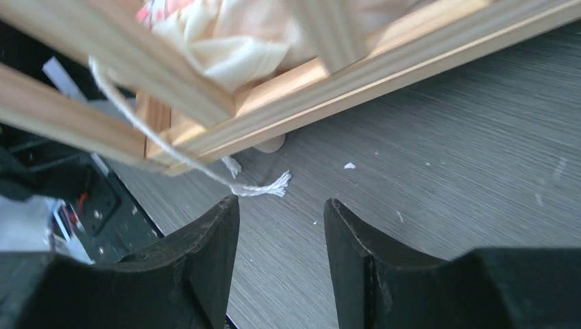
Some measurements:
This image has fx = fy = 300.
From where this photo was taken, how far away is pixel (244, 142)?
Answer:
0.228 m.
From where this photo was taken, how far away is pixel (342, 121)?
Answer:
0.301 m.
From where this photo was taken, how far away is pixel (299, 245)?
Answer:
0.282 m.
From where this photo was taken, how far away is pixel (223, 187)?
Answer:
0.347 m.
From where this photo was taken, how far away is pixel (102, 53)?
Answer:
0.138 m.
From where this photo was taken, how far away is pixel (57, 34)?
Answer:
0.127 m.
